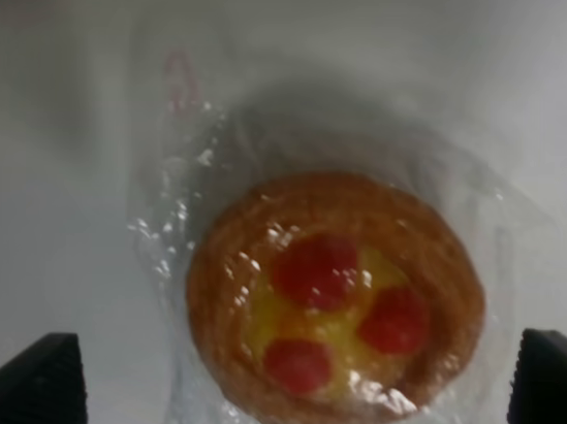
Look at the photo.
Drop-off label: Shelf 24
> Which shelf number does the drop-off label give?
Shelf 24
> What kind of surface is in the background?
A plain, pale grey or white surface
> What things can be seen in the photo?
A round pastry with a yellow and red topping in a clear plastic wrapper, and two dark gripper tips at the lower corners.
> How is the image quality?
The photo is blurry and rather dim, with bright glints on the plastic.
> Give me the range from the camera to the surface at (254, 338). Answer in cm. Answer in a sentence.
The surface at (254, 338) sits about 14.8 cm away.
